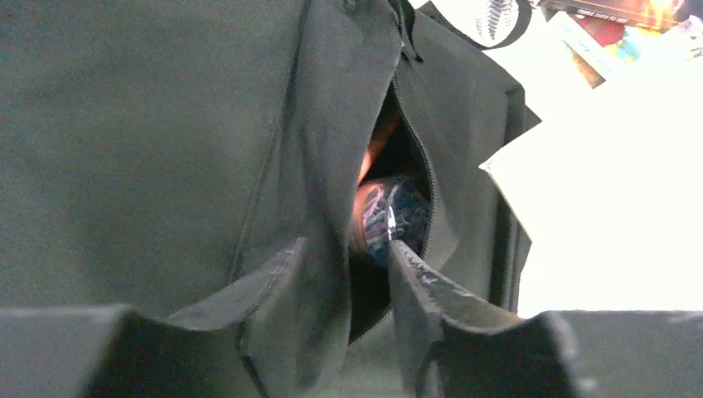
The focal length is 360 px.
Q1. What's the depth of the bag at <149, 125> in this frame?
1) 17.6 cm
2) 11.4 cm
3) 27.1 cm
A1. 1)

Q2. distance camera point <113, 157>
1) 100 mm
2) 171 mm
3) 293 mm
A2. 2)

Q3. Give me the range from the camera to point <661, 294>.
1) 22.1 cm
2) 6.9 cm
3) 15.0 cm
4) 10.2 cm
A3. 3)

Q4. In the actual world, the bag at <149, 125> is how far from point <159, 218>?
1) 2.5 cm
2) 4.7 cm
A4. 2)

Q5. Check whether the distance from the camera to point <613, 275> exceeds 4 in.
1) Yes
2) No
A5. 1)

